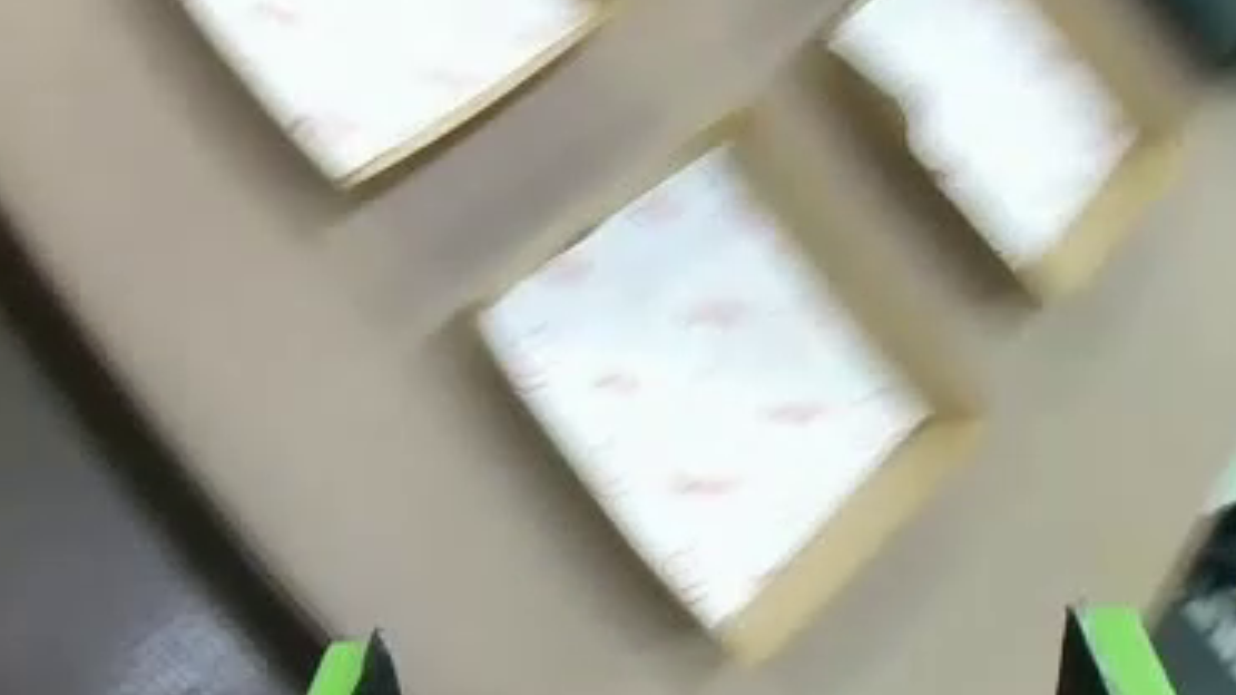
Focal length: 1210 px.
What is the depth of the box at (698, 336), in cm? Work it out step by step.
Physical span ≈ 14.7 cm
Edge pixels: (606, 217), (866, 553)
Span in pixels = √((866 − 606)² + (553 − 217)²) = 425 px
Depth = focal length × physical span / span in pixels = 1210 × 14.7 / 425 = 41.9 cm
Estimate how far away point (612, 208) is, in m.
0.419
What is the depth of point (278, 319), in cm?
35.8
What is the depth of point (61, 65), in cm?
34.8
